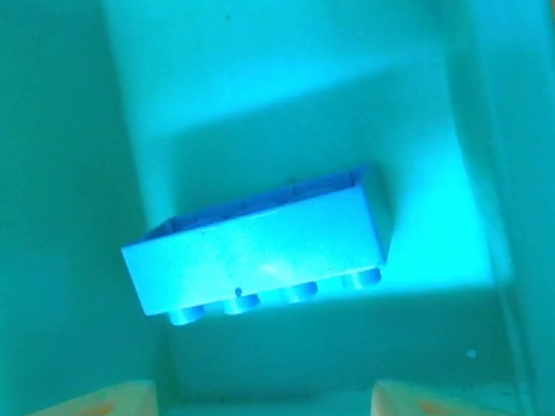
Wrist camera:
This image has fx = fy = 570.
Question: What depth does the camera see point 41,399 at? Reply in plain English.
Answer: Close to 124 mm.

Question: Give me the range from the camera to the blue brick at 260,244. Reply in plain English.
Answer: Depth: 130 mm.

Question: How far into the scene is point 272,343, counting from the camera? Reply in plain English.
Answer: Roughly 170 mm from the viewpoint.

